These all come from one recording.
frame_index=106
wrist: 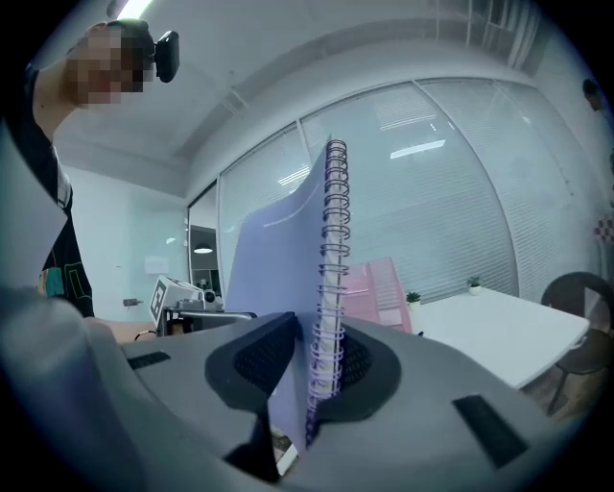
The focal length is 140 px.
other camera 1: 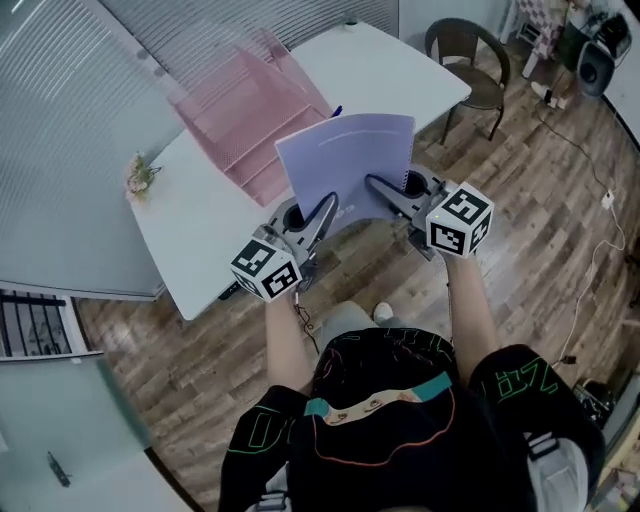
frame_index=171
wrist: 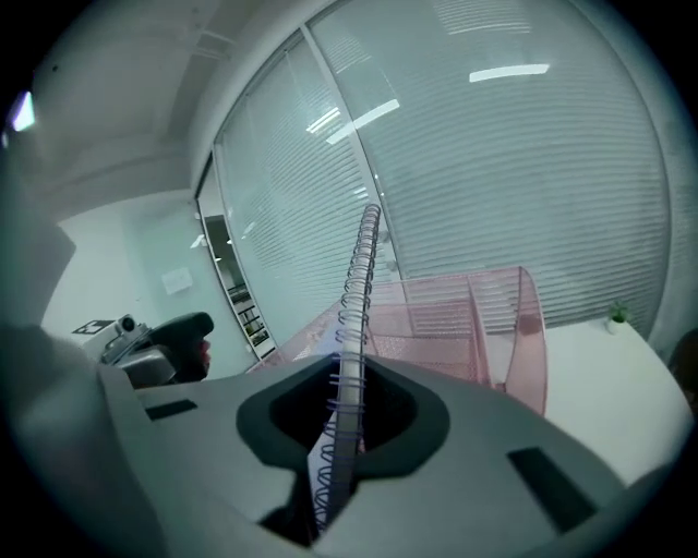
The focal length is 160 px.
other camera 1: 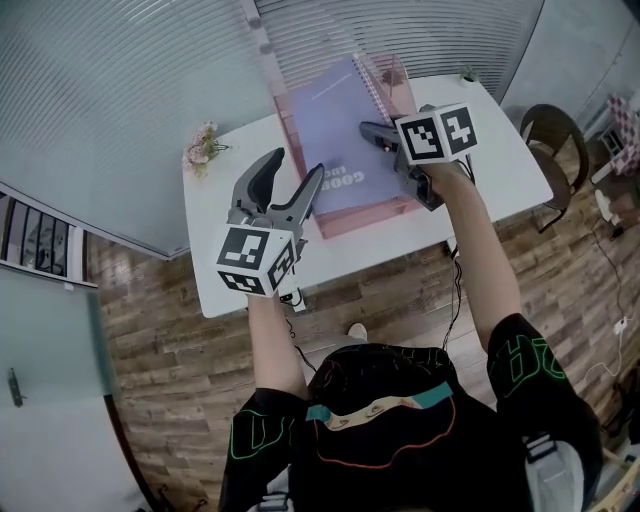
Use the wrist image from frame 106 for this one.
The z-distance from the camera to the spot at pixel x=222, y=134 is 1.7 meters.
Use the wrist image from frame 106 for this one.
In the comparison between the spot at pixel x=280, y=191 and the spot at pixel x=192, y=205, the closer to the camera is the spot at pixel x=280, y=191.
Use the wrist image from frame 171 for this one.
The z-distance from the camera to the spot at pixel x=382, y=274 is 0.6 meters.
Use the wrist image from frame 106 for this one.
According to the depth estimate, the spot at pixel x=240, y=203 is 1.3 meters from the camera.
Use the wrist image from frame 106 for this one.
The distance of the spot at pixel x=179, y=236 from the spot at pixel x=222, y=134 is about 1.7 meters.
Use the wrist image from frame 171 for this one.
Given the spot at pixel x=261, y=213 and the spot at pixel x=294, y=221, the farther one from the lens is the spot at pixel x=261, y=213.
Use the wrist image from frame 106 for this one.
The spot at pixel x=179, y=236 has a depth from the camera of 1.7 meters.
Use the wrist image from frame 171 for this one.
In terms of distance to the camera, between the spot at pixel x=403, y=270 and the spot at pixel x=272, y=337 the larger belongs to the spot at pixel x=272, y=337.
